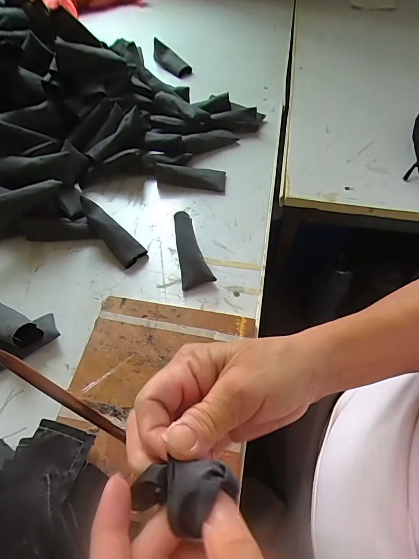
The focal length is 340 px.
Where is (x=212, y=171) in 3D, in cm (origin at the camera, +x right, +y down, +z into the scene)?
(0.5, -16.9, 53.6)

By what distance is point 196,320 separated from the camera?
0.390 m

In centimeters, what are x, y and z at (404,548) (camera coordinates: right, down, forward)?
(12.6, 17.4, 22.3)

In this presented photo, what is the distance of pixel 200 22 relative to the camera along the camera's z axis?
0.836 m

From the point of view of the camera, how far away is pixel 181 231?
0.444 metres

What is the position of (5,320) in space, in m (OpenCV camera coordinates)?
(-0.213, 0.043, 0.360)

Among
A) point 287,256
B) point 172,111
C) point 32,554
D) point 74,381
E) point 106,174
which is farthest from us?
point 287,256

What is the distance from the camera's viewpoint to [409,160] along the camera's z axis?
0.532 m

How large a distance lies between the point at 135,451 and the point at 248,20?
851mm

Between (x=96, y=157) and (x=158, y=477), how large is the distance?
467 millimetres

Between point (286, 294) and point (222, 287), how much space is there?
1.912 ft

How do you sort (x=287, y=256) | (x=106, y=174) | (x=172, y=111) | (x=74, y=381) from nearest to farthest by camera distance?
(x=74, y=381)
(x=106, y=174)
(x=172, y=111)
(x=287, y=256)

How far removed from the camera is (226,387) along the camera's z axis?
183mm

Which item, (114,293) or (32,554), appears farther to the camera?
(114,293)

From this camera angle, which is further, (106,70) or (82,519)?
(106,70)

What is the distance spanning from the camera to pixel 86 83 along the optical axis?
54.8 centimetres

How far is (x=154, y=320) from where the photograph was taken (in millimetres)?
389

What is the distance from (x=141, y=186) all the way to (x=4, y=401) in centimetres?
33.9

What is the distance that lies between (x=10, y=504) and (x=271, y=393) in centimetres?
23.8

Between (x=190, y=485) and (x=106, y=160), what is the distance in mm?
473

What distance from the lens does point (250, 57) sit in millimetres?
847

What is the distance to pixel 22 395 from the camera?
1.166ft

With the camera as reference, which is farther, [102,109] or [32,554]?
[102,109]
